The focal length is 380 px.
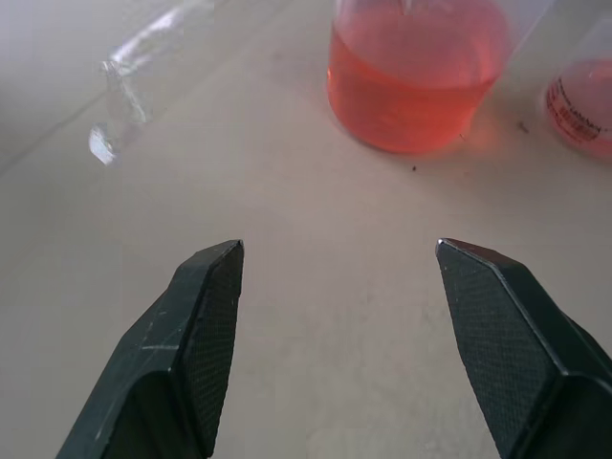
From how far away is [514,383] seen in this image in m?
0.065

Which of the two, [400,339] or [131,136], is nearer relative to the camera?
[400,339]

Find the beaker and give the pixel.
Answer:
(417, 76)

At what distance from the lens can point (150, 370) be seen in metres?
0.057

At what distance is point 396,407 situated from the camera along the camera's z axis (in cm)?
14.4

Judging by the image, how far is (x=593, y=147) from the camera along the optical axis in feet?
0.651

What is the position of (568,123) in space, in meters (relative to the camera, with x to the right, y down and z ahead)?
(0.143, -0.059, 0.202)

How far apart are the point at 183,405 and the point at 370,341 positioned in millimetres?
105

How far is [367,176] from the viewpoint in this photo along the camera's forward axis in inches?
7.49

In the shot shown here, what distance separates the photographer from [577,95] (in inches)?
7.77

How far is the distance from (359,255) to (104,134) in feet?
0.474

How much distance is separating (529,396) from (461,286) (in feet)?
0.097

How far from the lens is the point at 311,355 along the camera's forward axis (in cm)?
14.8

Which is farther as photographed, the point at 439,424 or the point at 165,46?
the point at 165,46

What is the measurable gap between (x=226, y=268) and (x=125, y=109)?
0.159m

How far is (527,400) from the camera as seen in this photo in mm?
61

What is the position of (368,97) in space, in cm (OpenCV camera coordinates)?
(3.0, -6.3, 17.6)

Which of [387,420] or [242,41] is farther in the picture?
[242,41]
